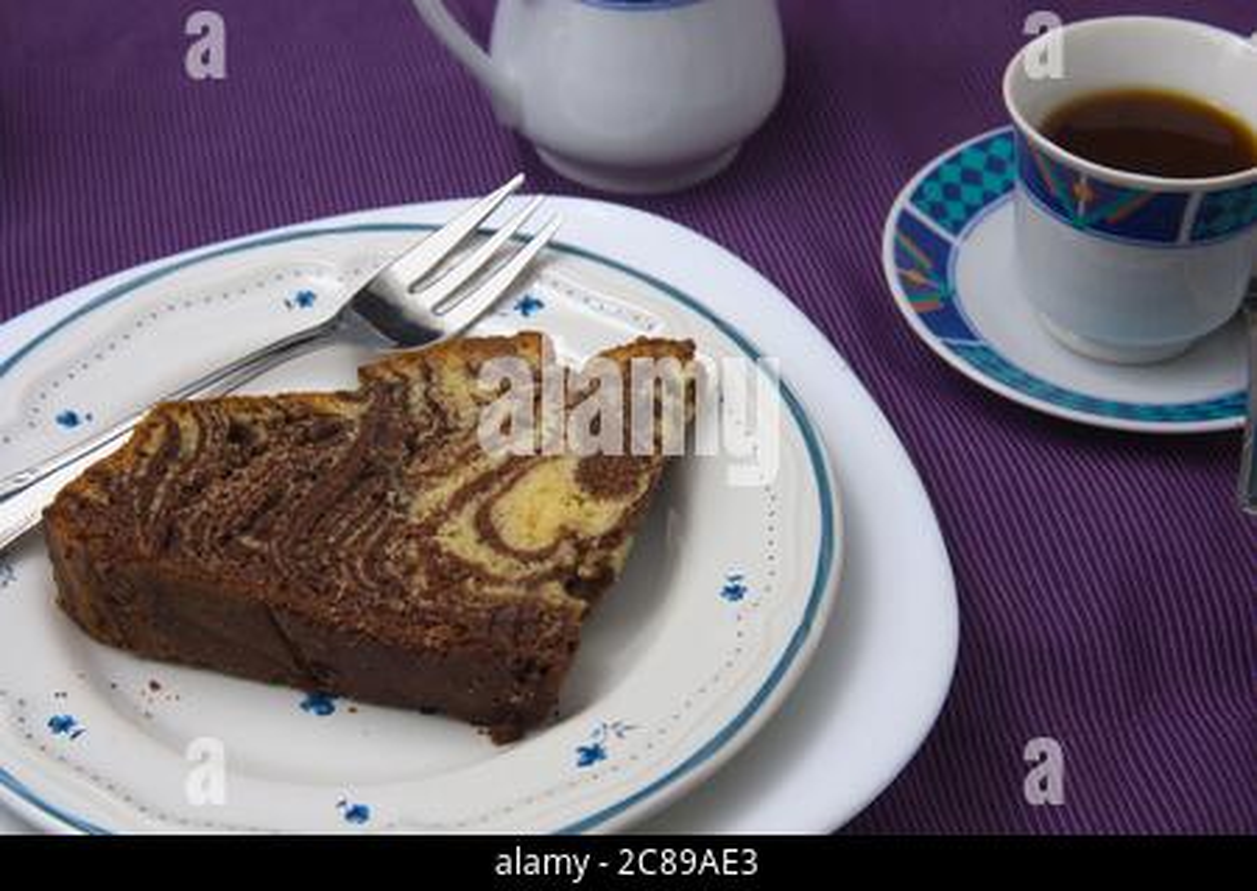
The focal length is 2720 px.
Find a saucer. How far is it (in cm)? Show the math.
Pixel: (1006, 325)
Opposite edges: (892, 210), (1230, 428)
Size in the image = sqrt((1230 - 892)^2 + (428 - 210)^2) = 402 px
True size ≈ 11.3 cm
Distance = focal length * true size / size in the image = 2720 * 11.3 / 402 = 76.5 cm
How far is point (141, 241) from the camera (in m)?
0.81
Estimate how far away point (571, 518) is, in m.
0.68
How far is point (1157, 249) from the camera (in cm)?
72.4
